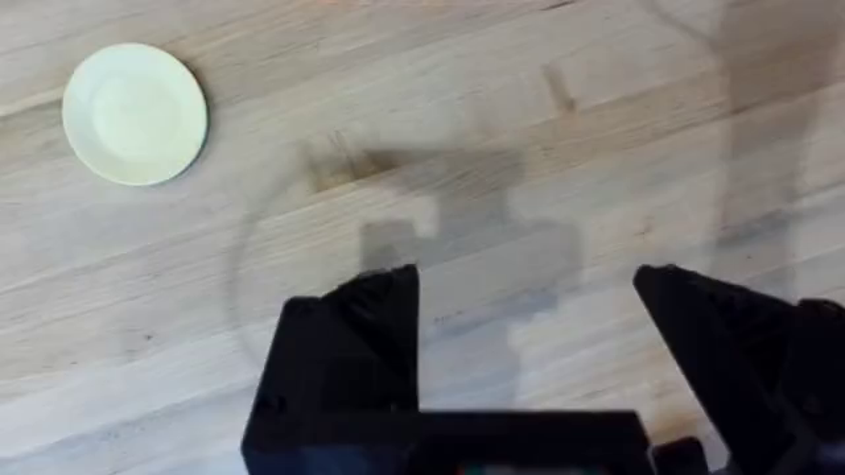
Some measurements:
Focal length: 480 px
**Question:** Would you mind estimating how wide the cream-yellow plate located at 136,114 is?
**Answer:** Roughly 12.0 cm.

